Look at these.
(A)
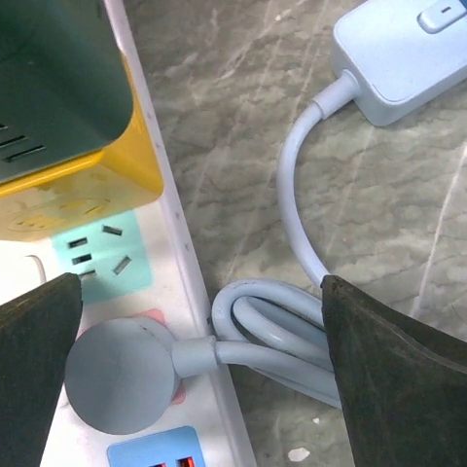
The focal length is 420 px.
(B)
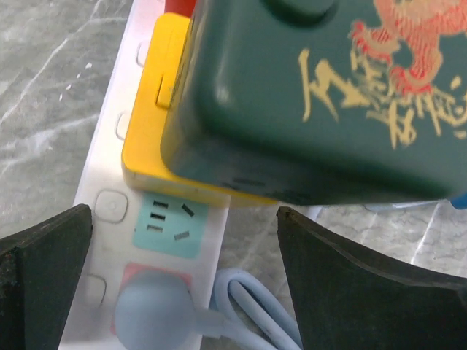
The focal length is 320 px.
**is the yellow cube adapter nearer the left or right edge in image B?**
Left

